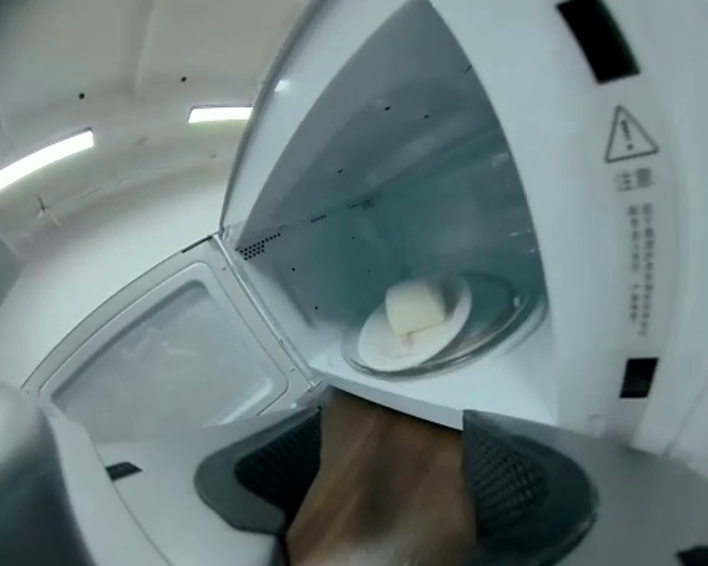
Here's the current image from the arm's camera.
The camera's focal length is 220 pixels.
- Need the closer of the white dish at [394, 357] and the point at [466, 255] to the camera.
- The white dish at [394, 357]
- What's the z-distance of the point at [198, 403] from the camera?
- 23.7 cm
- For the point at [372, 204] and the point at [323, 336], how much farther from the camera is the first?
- 9.2 cm
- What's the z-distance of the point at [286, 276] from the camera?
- 30.1 cm
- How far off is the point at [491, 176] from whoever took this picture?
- 26.0 cm
